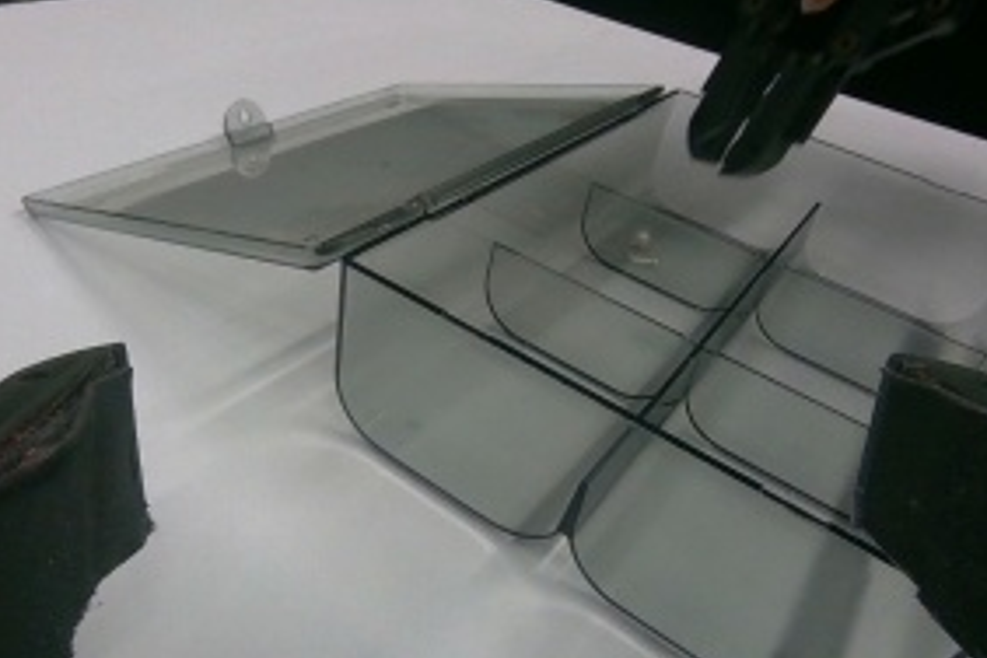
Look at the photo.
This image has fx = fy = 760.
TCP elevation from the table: 5.1 cm
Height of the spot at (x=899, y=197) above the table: 3.7 cm
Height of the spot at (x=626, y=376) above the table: 0.0 cm
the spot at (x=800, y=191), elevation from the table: 2.7 cm
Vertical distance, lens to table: 12.3 cm
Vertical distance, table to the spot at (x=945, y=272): 1.9 cm
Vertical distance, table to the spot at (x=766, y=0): 8.3 cm
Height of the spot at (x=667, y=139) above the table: 2.9 cm
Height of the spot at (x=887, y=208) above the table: 3.2 cm
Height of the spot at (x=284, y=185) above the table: 0.0 cm
